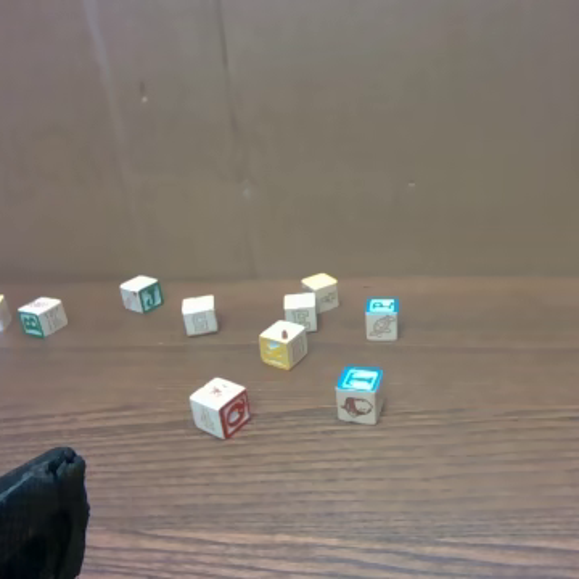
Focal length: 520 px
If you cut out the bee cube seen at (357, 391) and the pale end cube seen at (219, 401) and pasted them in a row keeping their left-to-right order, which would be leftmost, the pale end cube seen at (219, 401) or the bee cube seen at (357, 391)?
the pale end cube
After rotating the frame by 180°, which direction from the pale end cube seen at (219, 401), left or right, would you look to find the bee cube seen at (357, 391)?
left
